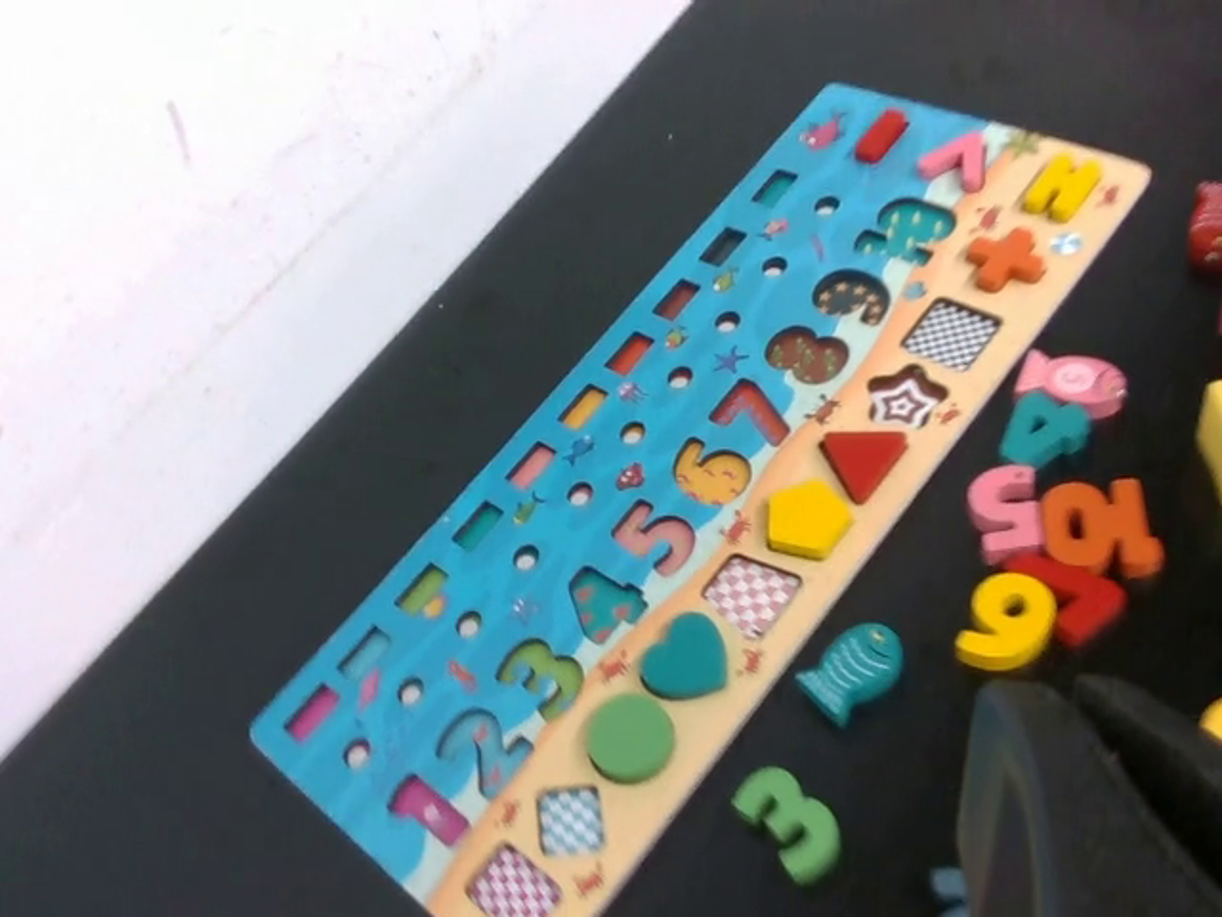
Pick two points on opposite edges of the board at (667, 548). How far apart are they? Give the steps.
Physical size ≈ 45.2 cm
Edges: (383, 864), (1040, 135)
Apparent size = √((1040 - 383)² + (864 - 135)²) = 981 px
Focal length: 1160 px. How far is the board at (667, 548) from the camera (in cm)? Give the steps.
Depth = focal length · physical size / apparent size = 1160 · 45.2 / 981 = 53.4 cm
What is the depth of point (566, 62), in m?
0.657
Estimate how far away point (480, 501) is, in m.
0.537
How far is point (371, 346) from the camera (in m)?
0.624
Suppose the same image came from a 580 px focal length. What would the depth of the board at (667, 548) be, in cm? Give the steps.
Depth = focal length · physical size / apparent size = 580 · 45.2 / 981 = 26.7 cm
